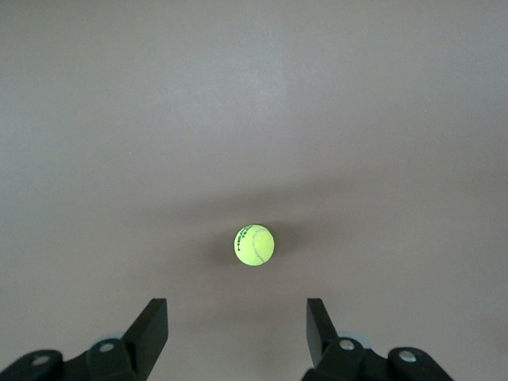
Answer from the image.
The lateral move that lines the hand up with the tennis ball at (x=255, y=244) is 0.008 m to the right.
The distance from the camera to the tennis ball at (x=255, y=244) is 0.479 m.
